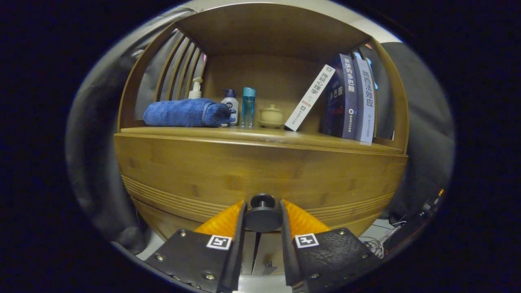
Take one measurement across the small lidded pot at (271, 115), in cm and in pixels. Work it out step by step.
True span ~ 7.1 cm
Edges: (260, 116), (283, 116)
Apparent span = 283 - 260 = 23 px
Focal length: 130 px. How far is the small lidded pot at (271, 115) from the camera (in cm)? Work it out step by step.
Distance from the camera = focal length * true span / apparent span = 130 * 7.1 / 23 = 40.1 cm
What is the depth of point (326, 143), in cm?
15.3
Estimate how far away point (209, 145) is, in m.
0.141
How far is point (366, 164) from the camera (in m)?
0.157
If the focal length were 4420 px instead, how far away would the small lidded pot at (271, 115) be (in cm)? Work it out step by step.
Distance from the camera = focal length * true span / apparent span = 4420 * 7.1 / 23 = 1364.4 cm
